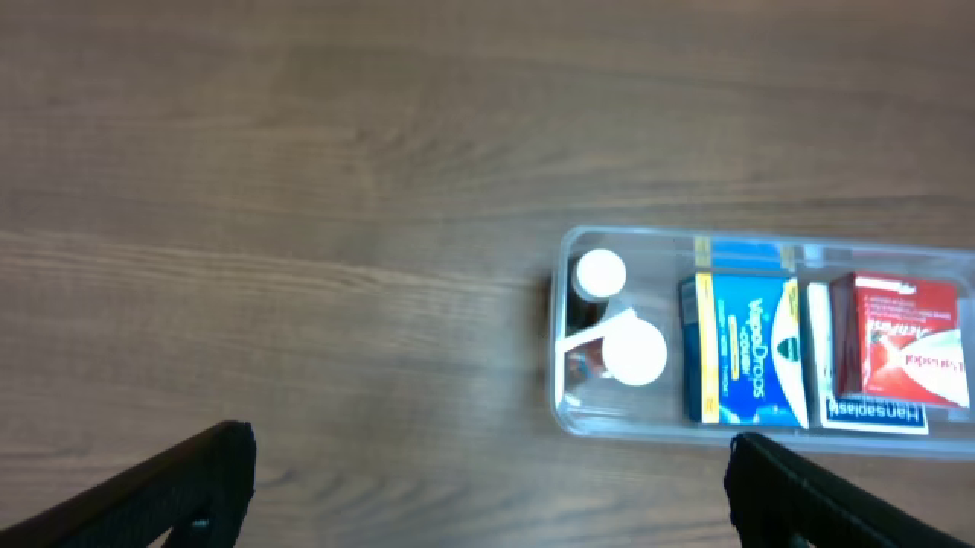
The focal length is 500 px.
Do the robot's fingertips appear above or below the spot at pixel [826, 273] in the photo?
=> below
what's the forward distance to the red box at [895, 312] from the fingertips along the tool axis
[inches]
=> approximately 8.9 inches
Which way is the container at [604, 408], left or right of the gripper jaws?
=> right
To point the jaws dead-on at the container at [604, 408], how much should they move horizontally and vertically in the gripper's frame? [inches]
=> right 3.5 inches, down 7.6 inches
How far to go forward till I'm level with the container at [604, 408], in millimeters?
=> approximately 232 millimeters
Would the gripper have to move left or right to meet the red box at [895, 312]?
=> right
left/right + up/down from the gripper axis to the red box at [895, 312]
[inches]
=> right 11.1 inches, down 4.0 inches
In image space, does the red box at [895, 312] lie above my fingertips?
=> yes
